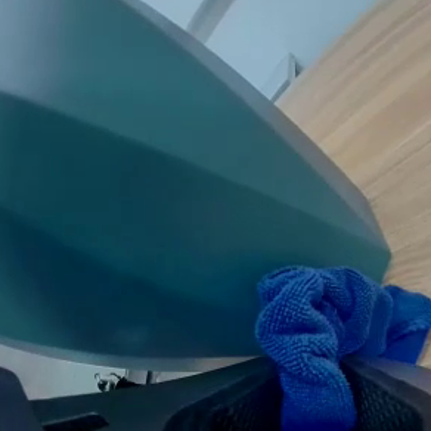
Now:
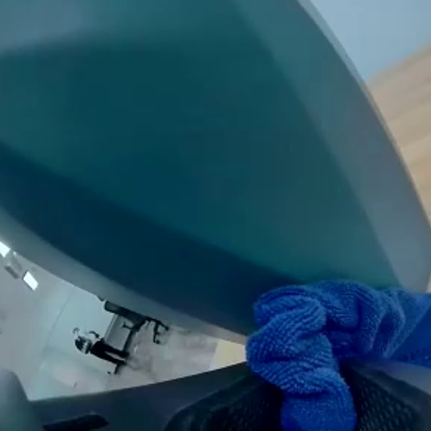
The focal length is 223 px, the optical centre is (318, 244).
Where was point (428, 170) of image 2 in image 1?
[367, 138]
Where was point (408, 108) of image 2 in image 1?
[347, 81]
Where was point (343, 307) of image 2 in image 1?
moved
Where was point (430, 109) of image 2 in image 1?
[367, 77]
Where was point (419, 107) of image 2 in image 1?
[357, 77]
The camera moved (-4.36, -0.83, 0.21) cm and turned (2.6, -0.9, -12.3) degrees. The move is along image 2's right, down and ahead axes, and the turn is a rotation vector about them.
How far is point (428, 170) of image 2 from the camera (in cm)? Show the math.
Same point in image 1: (367, 138)
Lens distortion: too large to triangulate
Depth by eye ≈ 22.7 cm
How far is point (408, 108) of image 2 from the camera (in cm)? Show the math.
Same point in image 1: (347, 81)
Lens distortion: too large to triangulate
Depth by eye ≈ 33.5 cm
